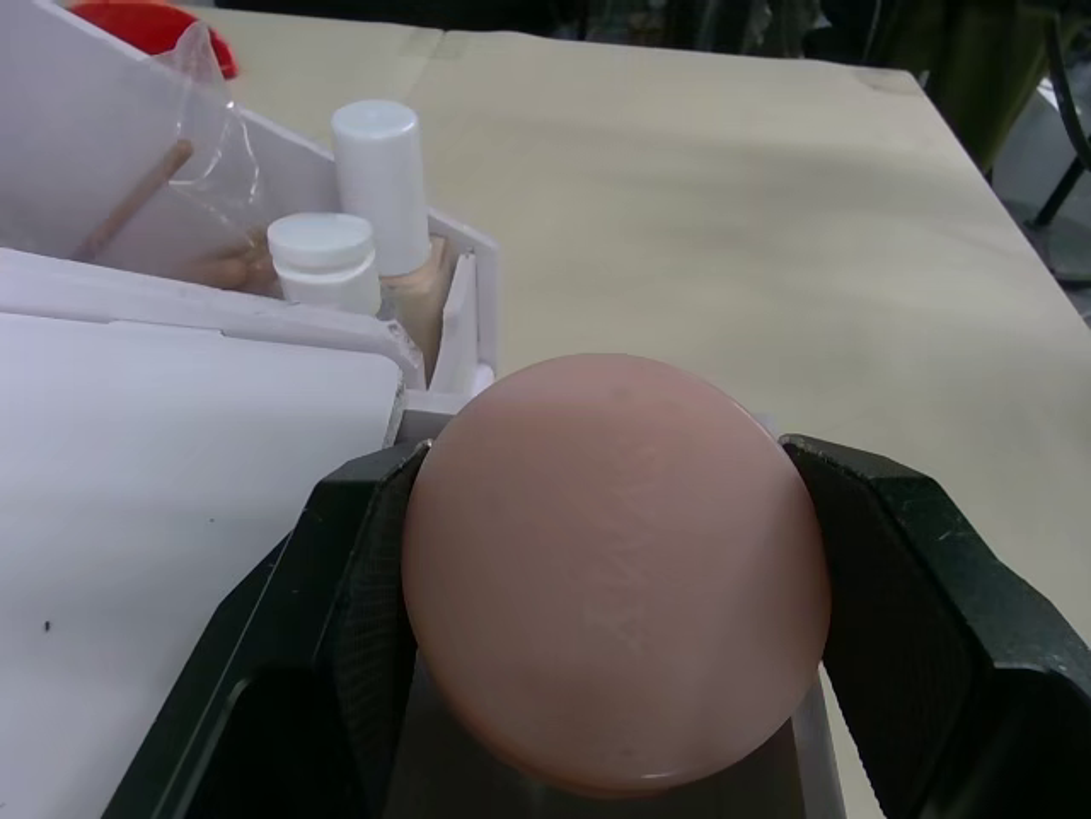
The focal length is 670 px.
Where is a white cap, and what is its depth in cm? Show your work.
Location: (377, 132)
Edge pixels: (372, 101), (390, 275)
Apparent size = sqrt((390 - 372)^2 + (275 - 101)^2) = 175 px
Physical size ≈ 4.8 cm
Depth = focal length * physical size / apparent size = 670 * 4.8 / 175 = 18.4 cm
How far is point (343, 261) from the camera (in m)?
0.15
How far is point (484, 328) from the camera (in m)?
0.24
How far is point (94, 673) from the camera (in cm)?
7.7
